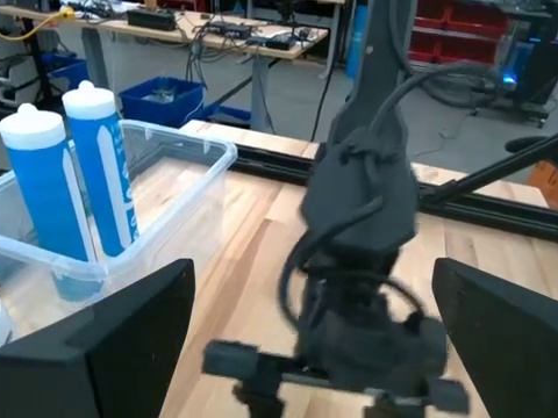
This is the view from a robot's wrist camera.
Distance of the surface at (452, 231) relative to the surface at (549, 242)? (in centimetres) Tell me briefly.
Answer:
15.6 centimetres or so.
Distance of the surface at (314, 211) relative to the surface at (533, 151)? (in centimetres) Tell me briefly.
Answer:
48.8 centimetres or so.
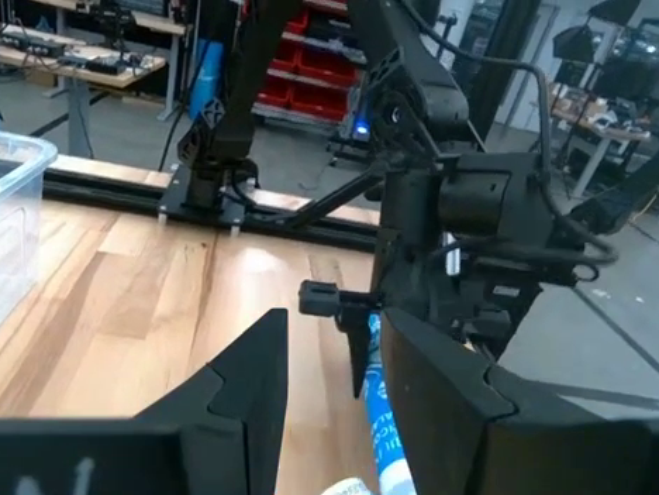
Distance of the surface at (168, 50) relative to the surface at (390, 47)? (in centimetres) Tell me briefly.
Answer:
395.5 centimetres or so.
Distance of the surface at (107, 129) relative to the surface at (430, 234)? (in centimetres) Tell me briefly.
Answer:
363.8 centimetres or so.
